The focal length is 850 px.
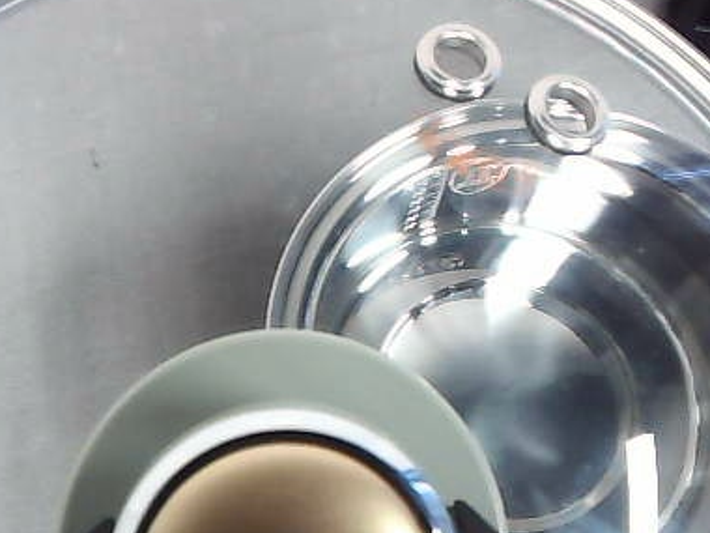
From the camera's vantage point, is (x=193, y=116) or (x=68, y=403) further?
(x=193, y=116)

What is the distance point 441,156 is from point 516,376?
0.14m

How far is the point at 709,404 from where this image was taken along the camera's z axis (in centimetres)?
48.8

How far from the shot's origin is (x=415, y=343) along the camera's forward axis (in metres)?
0.47

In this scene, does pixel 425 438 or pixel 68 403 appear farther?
pixel 68 403

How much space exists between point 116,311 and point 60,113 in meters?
0.15

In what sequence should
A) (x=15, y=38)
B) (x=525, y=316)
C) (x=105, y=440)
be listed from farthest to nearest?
1. (x=15, y=38)
2. (x=525, y=316)
3. (x=105, y=440)

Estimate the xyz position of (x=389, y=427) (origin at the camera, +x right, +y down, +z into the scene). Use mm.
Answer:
(5, 22, 115)

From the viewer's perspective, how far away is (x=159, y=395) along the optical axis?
117 mm

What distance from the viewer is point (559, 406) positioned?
0.45 meters

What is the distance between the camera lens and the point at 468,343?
0.46 meters

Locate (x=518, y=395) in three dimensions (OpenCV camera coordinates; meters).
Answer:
(0.085, 0.068, 0.447)

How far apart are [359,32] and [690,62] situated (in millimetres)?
438

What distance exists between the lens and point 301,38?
0.59 meters

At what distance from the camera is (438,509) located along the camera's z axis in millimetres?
103

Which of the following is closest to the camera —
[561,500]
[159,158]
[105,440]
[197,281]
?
[105,440]

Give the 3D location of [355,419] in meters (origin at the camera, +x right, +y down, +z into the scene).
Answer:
(0.000, 0.020, 0.108)

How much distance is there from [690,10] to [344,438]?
53.6 cm

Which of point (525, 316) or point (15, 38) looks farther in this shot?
point (15, 38)

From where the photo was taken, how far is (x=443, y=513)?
103 millimetres

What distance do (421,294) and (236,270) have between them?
0.390ft

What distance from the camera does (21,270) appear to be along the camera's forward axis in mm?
519

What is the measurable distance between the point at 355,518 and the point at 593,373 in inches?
14.47
